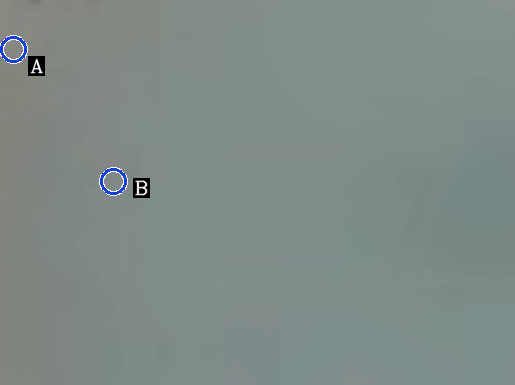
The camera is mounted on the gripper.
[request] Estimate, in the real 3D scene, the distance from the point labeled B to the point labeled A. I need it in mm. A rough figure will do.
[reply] 98 millimetres
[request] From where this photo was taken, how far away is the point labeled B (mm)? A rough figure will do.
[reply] 474 millimetres
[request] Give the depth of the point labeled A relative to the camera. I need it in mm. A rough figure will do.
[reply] 532 millimetres
